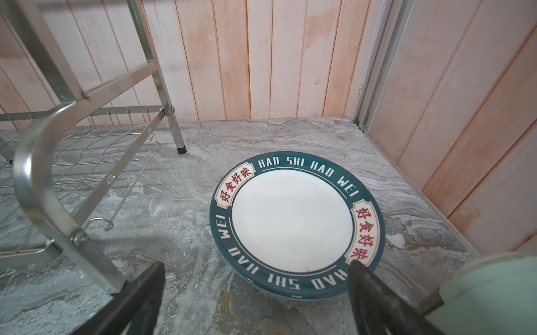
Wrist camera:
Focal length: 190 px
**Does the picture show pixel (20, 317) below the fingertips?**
Yes

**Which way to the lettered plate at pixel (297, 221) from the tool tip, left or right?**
Right

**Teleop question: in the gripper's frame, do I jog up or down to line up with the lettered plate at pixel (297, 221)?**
Down

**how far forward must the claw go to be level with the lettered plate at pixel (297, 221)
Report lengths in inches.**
4.5in

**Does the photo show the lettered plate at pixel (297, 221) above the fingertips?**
Yes

